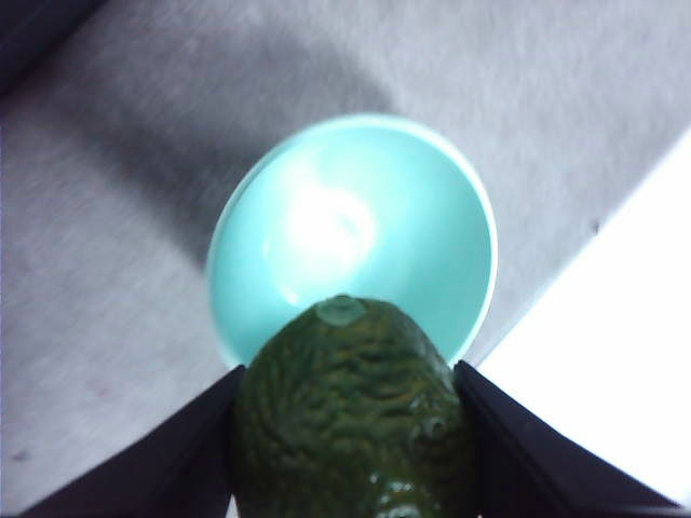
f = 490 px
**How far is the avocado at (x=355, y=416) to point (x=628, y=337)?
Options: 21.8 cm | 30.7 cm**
30.7 cm

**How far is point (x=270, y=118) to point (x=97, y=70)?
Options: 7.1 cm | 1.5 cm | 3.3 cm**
7.1 cm

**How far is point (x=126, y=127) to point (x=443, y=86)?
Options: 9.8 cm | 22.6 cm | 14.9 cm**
14.9 cm

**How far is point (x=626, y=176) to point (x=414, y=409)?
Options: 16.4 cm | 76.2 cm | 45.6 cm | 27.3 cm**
27.3 cm

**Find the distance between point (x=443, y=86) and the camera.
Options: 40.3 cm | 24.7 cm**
24.7 cm

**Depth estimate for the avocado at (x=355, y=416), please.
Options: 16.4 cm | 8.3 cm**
8.3 cm

